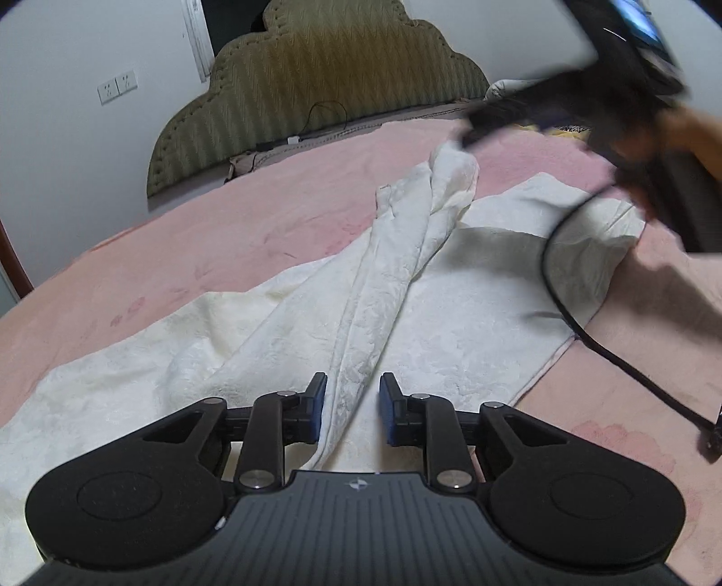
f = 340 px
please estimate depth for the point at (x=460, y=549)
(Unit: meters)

0.042 metres.

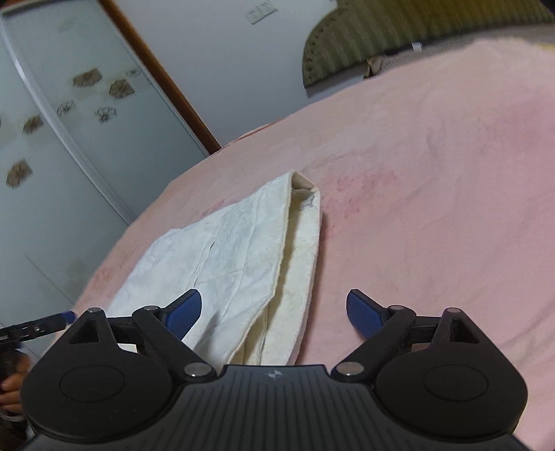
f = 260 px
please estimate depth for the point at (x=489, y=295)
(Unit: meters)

0.107 metres.

